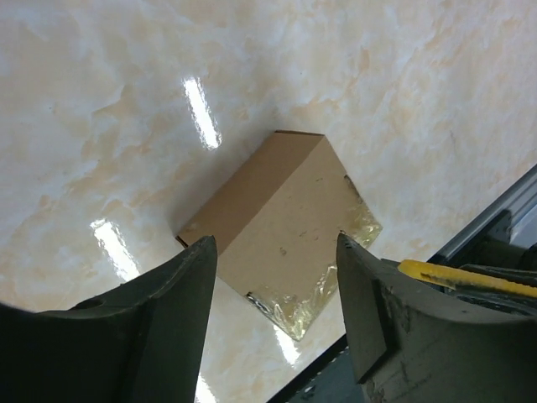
**Question:** With pixel x growing to the right, is the gripper's x-coordinate larger or smaller than the yellow strip's in the camera image?
[a] larger [b] smaller
**Answer:** [b]

**Question:** Suppose the picture is rotated 360 degrees. Which side of the gripper would the yellow strip then be on, left or right?
[a] right [b] left
**Answer:** [a]

